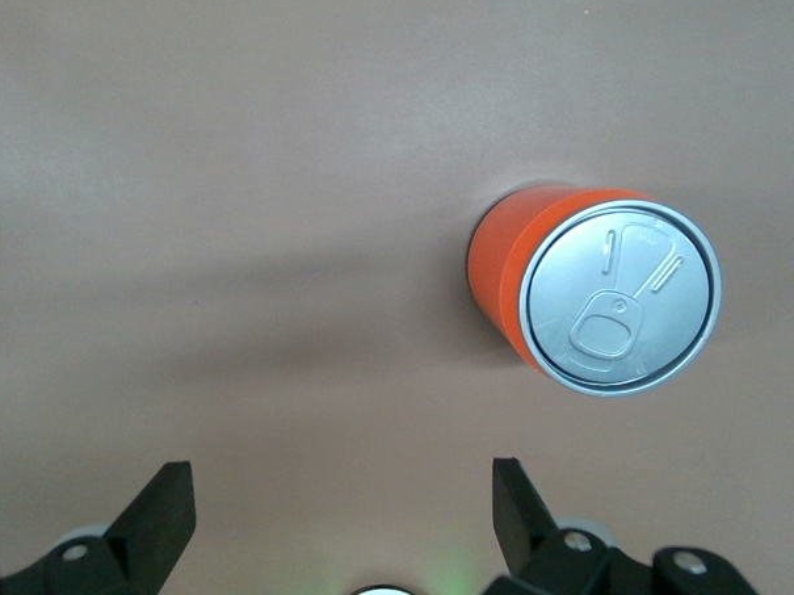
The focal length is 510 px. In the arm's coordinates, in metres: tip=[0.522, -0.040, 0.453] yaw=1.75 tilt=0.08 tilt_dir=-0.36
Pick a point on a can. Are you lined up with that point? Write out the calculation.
Can: at (597, 280)
Where the gripper would land: (380, 260)
Offset right in the picture ~ 0.184 m
Offset up in the picture ~ 0.010 m, ignoring height (the point only appears below the landing spot because of the viewpoint)
Picture right, in the arm's axes = (cos(yaw), sin(yaw)) = (cos(1.75), sin(1.75)) = (-0.178, 0.984)
Picture up, in the arm's axes = (-sin(yaw), cos(yaw)) = (-0.984, -0.178)
Move = offset right * picture right + offset up * picture up = 0.184 * (-0.178, 0.984) + 0.010 * (-0.984, -0.178) = (-0.043, 0.179) m
Goal = tip + move = (0.522, -0.040) + (-0.043, 0.179) = (0.479, 0.139) m
Distance to move = sqrt((-0.043)**2 + 0.179**2) = 0.184 m
Lined up (within 0.02 m)? 0.184 >= 0.02, so no
